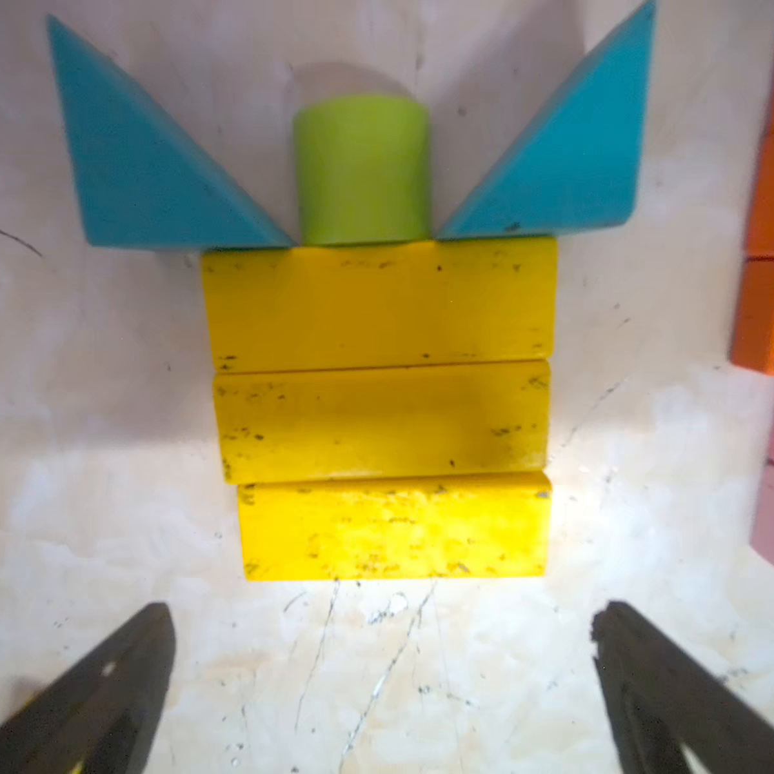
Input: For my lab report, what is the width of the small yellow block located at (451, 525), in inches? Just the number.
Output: 1.2
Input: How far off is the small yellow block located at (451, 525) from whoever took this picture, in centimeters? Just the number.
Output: 12.7
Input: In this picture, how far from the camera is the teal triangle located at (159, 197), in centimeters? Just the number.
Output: 9.1
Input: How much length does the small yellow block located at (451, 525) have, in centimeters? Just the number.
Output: 8.9
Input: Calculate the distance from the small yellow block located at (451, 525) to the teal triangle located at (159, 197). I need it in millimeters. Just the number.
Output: 107
